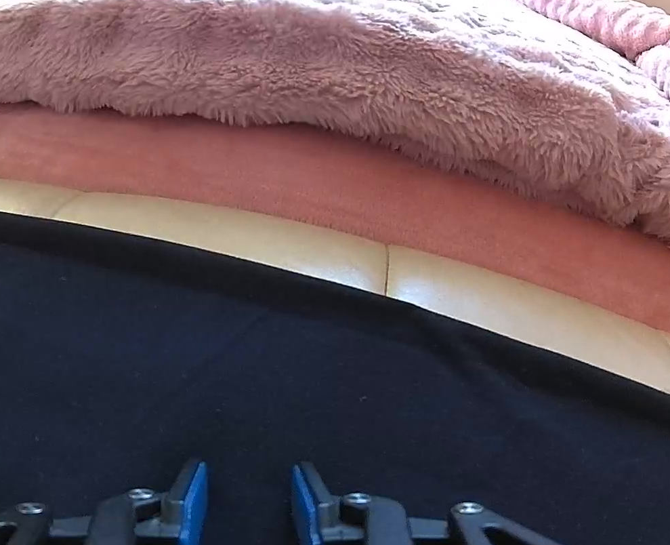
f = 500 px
**Question:** Depth reading at point (410, 1)?
[a] 683 mm
[b] 146 mm
[c] 1479 mm
[d] 316 mm
**Answer:** a

**Question:** Camera-to-point (651, 268) range?
[a] 607 mm
[b] 319 mm
[c] 168 mm
**Answer:** b

**Question:** Is point (28, 201) in front of point (312, 40), as seen from the camera?
[a] No
[b] Yes
**Answer:** b

**Question:** How far apart are point (154, 179) and point (28, 201) in real space, point to point?
[a] 85 mm
[b] 11 mm
[c] 21 mm
[d] 42 mm
**Answer:** a

